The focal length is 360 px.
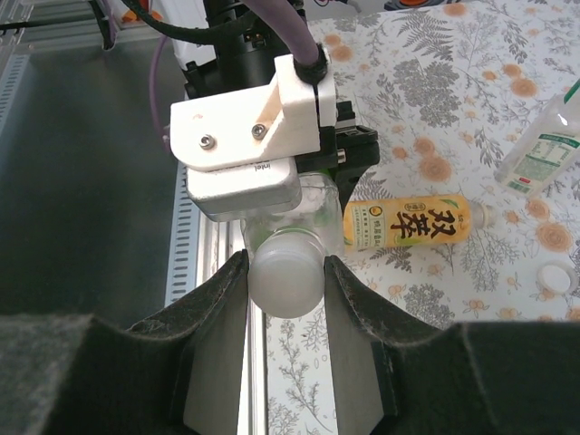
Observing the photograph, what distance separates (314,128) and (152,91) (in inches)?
23.96

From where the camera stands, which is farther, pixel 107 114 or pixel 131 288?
pixel 107 114

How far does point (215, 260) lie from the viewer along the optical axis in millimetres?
488

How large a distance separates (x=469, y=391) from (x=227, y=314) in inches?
2.71

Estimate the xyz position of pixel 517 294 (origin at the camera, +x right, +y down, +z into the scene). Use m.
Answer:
(0.275, 0.095, 0.432)

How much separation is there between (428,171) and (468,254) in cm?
13.2

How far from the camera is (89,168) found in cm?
58.1

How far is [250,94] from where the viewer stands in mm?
136

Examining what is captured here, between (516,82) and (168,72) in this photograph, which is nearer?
(516,82)

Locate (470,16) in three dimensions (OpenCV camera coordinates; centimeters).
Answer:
(33.2, -37.0, 65.5)

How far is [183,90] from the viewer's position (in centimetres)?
64.1

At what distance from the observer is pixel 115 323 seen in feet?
1.52

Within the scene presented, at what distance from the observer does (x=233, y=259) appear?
0.14 m

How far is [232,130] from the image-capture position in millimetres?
132

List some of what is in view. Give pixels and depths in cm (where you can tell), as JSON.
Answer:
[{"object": "clear bottle", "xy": [539, 149]}, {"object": "amber bottle", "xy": [410, 222], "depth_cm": 42.3}, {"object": "white cap", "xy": [555, 278], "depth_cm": 43.4}]

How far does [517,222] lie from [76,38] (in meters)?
0.88

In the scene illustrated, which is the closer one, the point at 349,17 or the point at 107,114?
the point at 107,114

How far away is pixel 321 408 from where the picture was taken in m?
0.40
